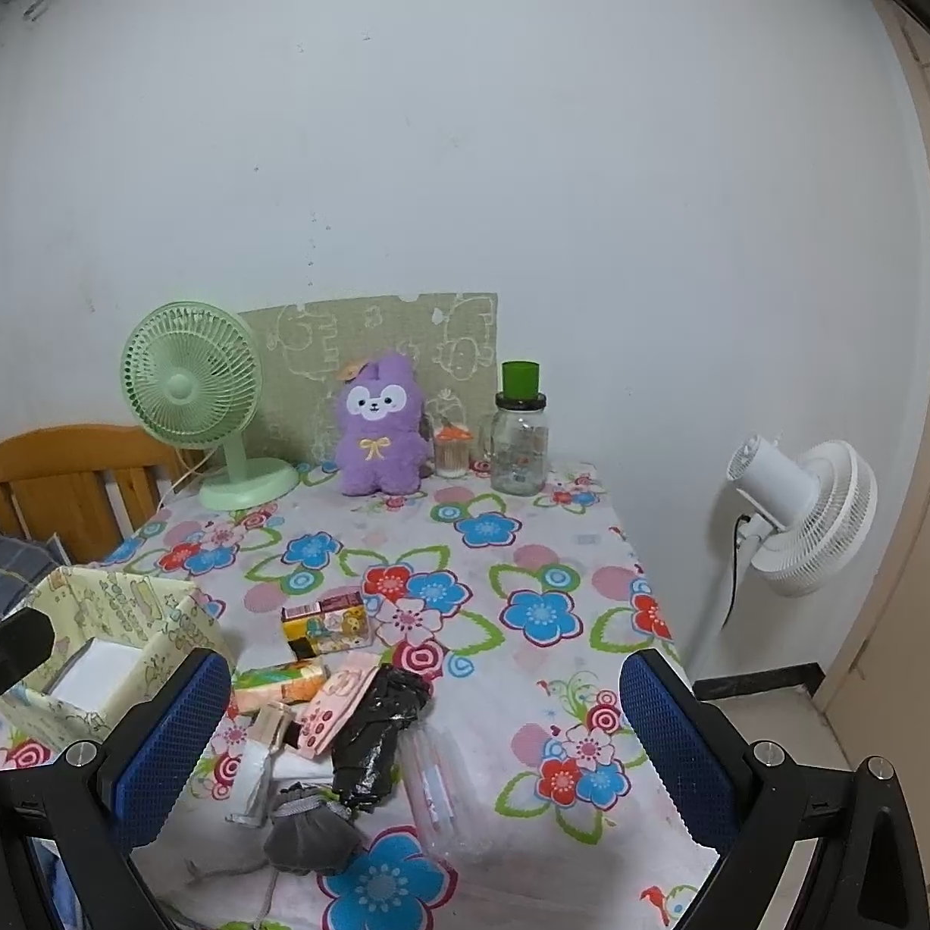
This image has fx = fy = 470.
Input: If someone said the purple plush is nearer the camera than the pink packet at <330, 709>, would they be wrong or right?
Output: Wrong.
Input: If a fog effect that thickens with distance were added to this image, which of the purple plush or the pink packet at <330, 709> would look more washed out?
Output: The purple plush.
